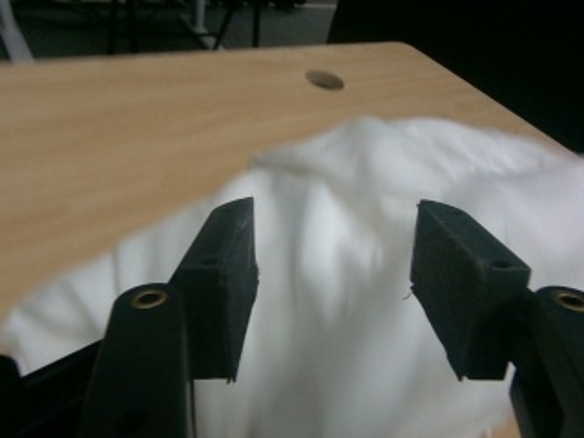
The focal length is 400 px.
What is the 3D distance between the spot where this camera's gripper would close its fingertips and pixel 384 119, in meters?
0.371

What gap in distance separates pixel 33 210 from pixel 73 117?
0.355 feet

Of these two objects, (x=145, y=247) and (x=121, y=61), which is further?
(x=121, y=61)

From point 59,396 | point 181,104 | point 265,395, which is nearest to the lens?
point 59,396

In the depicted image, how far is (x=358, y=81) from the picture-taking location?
50.6 centimetres

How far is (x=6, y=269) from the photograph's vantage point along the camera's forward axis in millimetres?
225

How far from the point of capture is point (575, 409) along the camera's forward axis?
0.164 ft

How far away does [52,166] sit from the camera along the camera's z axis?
287mm

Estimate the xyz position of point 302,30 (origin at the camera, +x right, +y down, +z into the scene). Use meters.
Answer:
(0.057, -1.050, 2.195)

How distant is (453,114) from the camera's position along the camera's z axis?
504 millimetres

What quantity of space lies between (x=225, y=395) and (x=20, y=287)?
5.06 inches

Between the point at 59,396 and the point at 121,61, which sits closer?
the point at 59,396

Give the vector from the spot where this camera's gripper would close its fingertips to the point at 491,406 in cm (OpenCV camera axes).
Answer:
(10.1, 9.8, 10.7)

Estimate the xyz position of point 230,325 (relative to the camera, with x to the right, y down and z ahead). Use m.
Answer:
(-0.012, 0.021, 0.078)

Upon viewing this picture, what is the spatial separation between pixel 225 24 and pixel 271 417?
1.710m

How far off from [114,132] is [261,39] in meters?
1.860

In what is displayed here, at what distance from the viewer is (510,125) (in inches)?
20.47

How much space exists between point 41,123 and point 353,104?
31.0 centimetres

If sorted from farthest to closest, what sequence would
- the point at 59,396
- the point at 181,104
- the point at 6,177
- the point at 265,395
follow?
the point at 181,104, the point at 6,177, the point at 265,395, the point at 59,396

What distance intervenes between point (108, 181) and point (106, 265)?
77 millimetres

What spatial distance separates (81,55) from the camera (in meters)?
1.542

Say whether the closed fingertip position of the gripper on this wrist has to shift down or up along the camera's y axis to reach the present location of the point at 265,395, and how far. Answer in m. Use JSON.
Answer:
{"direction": "down", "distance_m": 0.080}

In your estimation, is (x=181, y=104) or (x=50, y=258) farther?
(x=181, y=104)

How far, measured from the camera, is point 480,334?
74 mm

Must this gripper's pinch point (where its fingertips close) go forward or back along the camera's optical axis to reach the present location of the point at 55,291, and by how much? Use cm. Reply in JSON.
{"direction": "forward", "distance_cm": 10.8}

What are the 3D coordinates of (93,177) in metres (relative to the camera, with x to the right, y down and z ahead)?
(-0.143, -0.030, 0.289)

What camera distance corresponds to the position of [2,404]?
0.176ft
